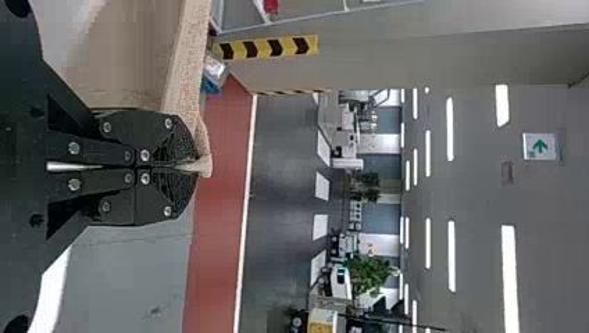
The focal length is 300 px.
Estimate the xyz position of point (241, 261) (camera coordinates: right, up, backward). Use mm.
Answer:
(-564, -938, -2927)

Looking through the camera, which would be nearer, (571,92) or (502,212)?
(571,92)

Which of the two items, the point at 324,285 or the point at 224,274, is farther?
the point at 324,285

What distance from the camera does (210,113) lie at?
2.331m

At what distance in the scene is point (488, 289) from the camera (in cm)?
386.1

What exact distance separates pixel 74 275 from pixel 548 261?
3.411 meters

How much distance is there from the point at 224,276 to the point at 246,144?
1.248 metres

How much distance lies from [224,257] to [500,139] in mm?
3439

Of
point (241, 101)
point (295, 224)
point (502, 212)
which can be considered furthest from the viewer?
point (295, 224)

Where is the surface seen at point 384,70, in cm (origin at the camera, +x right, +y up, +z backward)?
(65.3, 73.2, -231.1)

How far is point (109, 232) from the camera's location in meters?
1.420

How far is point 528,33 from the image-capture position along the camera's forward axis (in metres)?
1.788

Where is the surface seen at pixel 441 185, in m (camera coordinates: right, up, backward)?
(3.186, -0.450, -6.742)

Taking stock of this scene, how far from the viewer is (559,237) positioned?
8.083 ft

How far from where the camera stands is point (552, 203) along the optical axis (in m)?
2.560

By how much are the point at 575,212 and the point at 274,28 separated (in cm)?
262.9

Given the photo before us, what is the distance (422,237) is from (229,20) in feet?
26.841

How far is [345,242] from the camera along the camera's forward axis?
29.900ft

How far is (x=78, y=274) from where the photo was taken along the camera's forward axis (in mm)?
1274

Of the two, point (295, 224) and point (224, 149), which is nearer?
point (224, 149)

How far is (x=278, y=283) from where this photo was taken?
412.1cm

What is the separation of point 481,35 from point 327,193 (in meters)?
6.609

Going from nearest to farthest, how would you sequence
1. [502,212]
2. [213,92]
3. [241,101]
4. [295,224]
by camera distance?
[213,92], [241,101], [502,212], [295,224]
